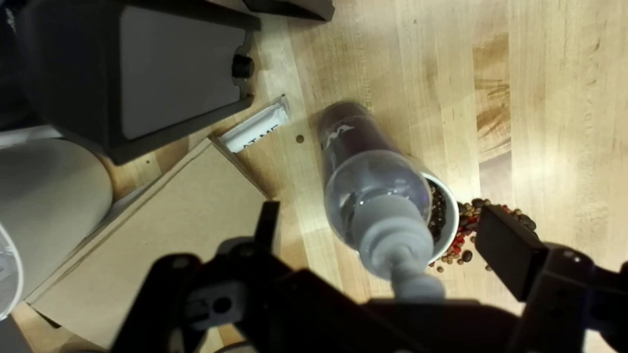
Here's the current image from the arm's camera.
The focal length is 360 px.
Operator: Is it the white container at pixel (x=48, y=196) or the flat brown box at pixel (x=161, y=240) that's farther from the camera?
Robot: The flat brown box
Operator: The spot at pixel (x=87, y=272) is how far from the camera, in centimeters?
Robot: 30.5 centimeters
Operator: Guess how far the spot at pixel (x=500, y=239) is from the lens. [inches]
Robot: 5.5 inches
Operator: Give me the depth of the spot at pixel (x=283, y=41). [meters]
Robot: 0.273 meters
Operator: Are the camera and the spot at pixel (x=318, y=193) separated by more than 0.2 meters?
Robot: Yes
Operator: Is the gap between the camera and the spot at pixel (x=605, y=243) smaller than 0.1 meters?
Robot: No
